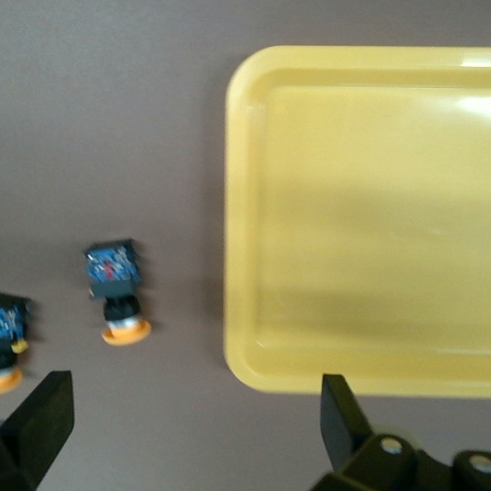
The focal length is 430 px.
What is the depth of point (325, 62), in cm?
28.0
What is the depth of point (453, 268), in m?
0.344
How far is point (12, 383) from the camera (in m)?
0.365
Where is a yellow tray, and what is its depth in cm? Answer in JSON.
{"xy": [402, 216], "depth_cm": 33.4}
